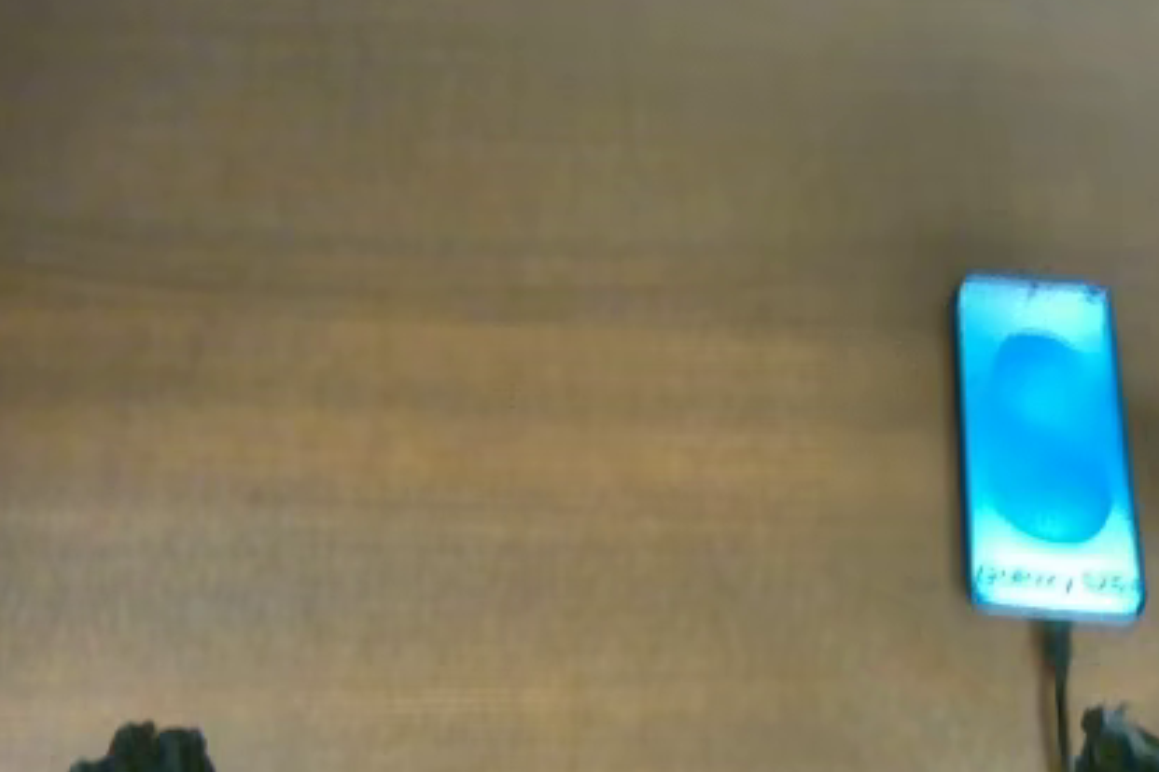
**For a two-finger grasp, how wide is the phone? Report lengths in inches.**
I'd estimate 2.9 inches.

